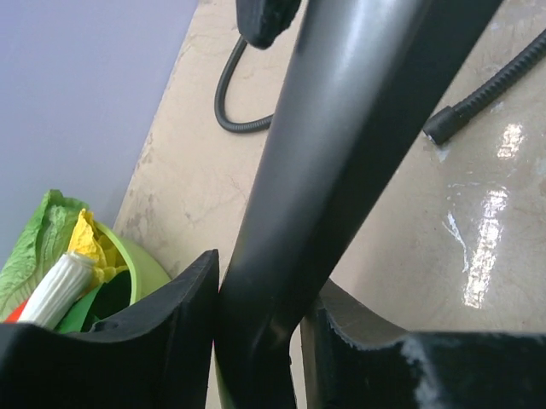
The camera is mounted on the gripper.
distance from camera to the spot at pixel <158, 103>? 26.3 in
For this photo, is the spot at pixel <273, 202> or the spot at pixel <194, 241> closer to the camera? the spot at pixel <273, 202>
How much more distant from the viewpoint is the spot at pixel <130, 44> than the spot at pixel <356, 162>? 21.7 in
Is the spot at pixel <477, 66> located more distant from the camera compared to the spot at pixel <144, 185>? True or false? false
